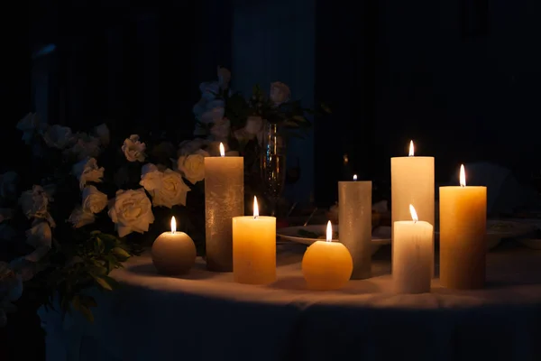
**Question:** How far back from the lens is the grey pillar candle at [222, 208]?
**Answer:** 1.454 meters

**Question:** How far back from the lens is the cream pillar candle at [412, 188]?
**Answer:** 1.380 meters

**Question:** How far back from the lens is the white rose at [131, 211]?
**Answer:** 1.478 meters

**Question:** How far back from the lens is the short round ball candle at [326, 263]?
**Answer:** 1.278 meters

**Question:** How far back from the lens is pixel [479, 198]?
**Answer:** 1.297 meters

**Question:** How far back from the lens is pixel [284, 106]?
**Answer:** 1.810 meters

